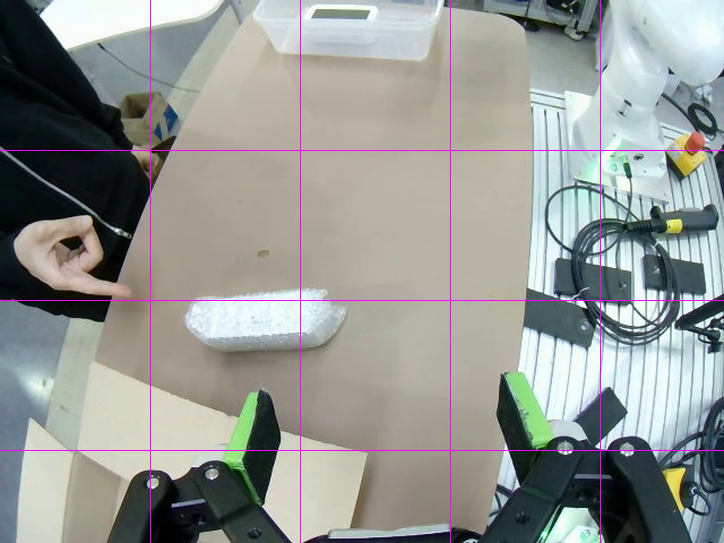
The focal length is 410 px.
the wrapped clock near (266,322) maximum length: 19 cm
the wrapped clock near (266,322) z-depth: 44 cm
